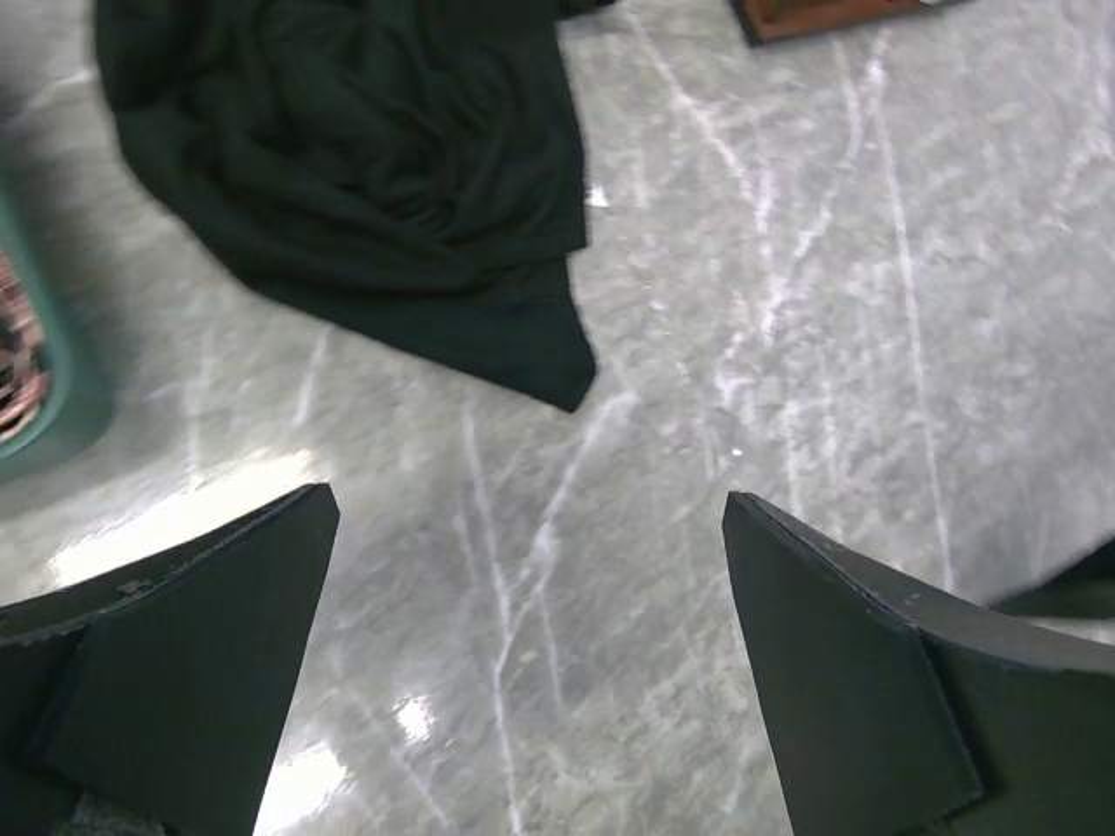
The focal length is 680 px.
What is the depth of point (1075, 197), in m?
0.496
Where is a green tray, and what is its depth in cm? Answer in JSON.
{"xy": [75, 413], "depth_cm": 23.4}
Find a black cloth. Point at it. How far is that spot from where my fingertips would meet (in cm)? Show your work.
Where the fingertips would meet: pixel (528, 503), depth ≈ 14.9 cm
Black cloth: pixel (373, 157), depth ≈ 30.0 cm
Ahead = object depth - fingertip depth = 30.0 - 14.9 = 15.1 cm
Right of the fingertips ≈ -7.4 cm
Down from the fingertips ≈ -13.5 cm
Distance = √(ahead² + right² + down²) = √(15.1² + (-7.4)² + (-13.5)²) = 21.6 cm
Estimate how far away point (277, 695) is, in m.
0.120
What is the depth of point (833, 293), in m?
0.417
